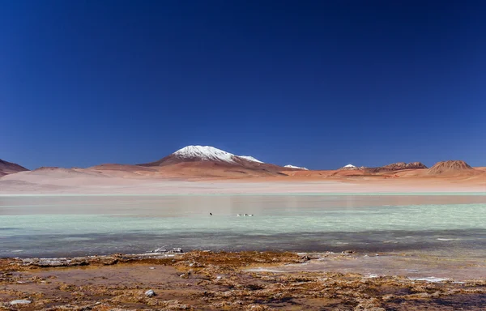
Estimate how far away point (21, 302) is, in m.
4.795
